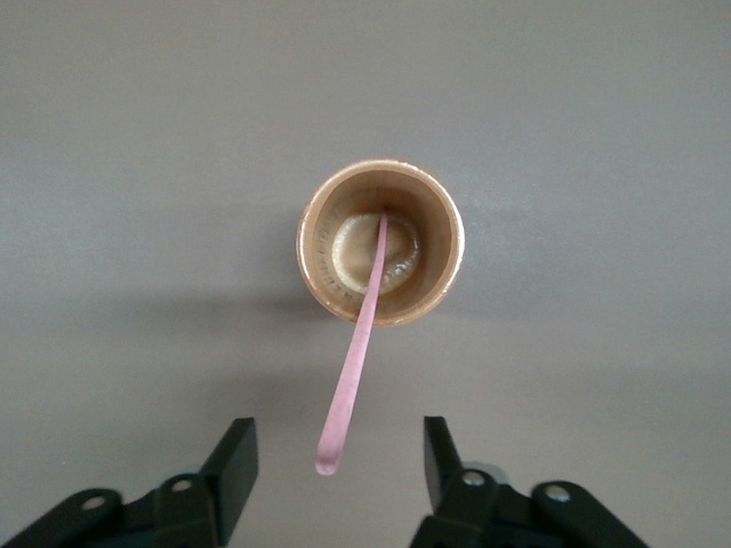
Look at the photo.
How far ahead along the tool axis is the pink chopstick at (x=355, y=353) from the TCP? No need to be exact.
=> 3 cm.
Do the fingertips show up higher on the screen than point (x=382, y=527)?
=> Yes.
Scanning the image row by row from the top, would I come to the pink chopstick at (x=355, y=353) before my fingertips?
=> Yes.
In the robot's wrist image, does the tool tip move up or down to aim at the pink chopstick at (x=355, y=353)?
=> Up.
